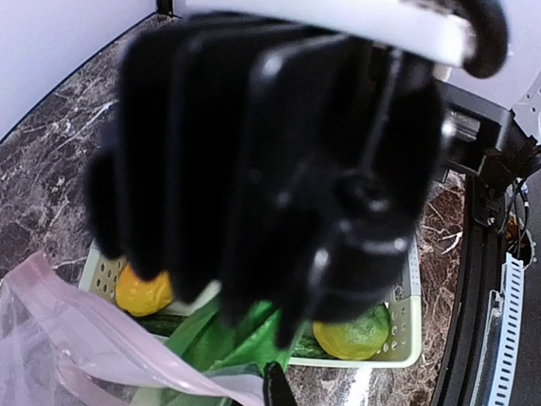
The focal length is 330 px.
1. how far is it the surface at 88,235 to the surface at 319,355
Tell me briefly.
The straight-line distance between the surface at 88,235 and the surface at 319,355 is 28.9 centimetres.
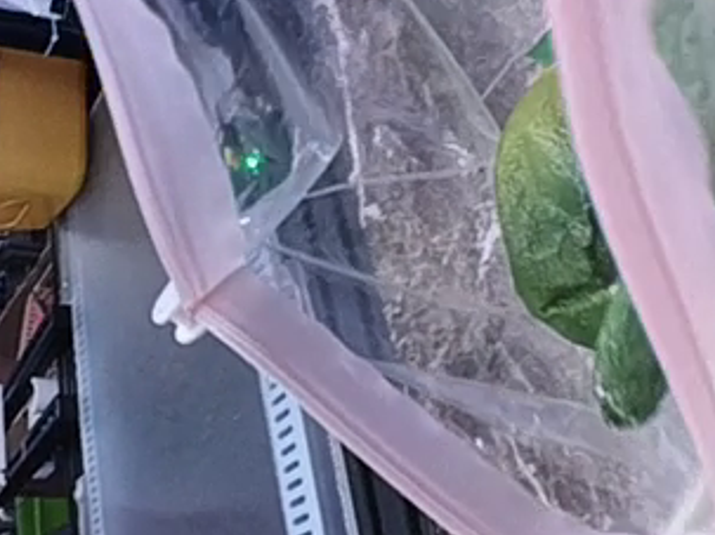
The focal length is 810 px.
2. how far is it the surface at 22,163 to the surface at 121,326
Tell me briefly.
The straight-line distance between the surface at 22,163 and the surface at 121,326 is 22.8 centimetres.
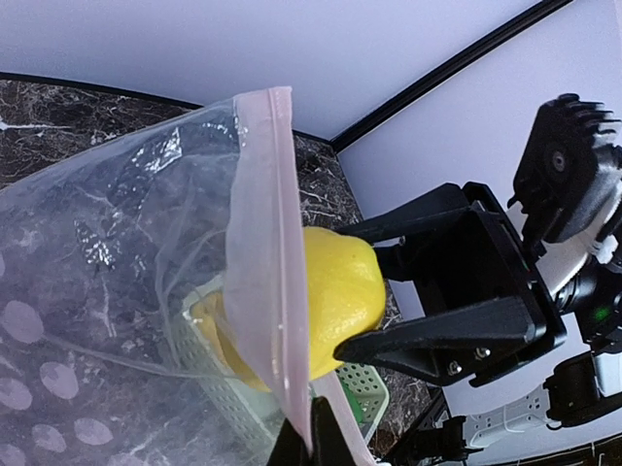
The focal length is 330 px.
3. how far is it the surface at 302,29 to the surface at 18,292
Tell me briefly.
The straight-line distance between the surface at 302,29 and the surface at 18,292 is 56.1 centimetres.
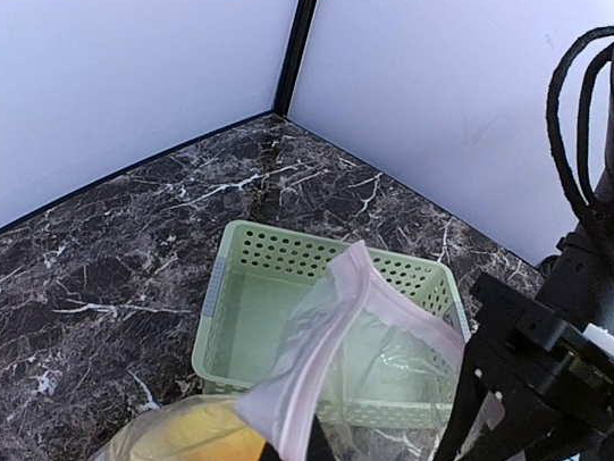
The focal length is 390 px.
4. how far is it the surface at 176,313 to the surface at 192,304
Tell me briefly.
The straight-line distance between the surface at 176,313 and the surface at 192,304 is 2.4 centimetres.
